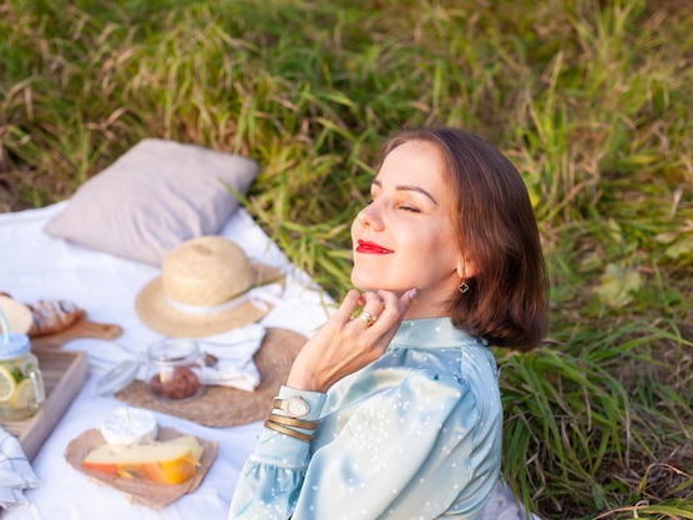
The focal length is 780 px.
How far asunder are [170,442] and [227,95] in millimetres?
2576

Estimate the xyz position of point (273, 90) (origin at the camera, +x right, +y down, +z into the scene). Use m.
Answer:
(-0.42, -0.97, 4.45)

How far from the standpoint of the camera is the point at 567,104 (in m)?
4.67

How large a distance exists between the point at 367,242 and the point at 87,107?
12.0 feet

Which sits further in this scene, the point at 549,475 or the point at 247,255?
the point at 247,255

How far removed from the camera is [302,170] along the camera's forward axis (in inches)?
171

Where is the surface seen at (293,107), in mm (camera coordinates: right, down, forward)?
(-296, -849, 4335)

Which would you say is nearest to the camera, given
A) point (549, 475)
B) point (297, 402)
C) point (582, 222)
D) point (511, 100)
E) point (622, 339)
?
point (297, 402)

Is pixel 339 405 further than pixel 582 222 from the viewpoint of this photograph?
No

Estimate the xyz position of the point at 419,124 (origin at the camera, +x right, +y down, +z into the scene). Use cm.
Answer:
(43, -81, 461)

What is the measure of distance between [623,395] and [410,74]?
2900 millimetres

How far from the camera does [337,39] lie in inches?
206

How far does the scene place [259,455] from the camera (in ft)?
5.63

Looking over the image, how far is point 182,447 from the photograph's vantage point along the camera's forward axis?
2.44 meters

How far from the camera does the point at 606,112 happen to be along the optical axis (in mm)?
4304

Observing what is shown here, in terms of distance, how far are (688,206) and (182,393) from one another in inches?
103

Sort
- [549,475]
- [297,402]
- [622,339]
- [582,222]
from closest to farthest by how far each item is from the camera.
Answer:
[297,402], [549,475], [622,339], [582,222]

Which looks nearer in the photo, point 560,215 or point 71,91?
point 560,215

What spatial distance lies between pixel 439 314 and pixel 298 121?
288cm

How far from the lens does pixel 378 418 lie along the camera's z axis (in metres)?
1.65

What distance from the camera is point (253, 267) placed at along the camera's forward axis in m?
3.84

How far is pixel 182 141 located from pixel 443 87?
1614mm

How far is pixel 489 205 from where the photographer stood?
183 centimetres
